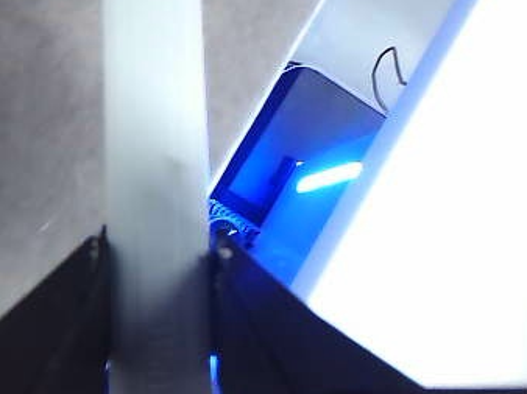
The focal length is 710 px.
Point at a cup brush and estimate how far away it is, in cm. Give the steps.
Pixel: (153, 50)
Edge pixels: (102, 111), (207, 109)
Apparent size = sqrt((207 - 102)**2 + (111 - 109)**2) = 105 px
True size ~ 1.8 cm
Distance from the camera = focal length * true size / apparent size = 710 * 1.8 / 105 = 12.2 cm
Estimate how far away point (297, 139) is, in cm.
95.8
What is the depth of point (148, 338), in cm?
11.3
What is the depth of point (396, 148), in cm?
27.7
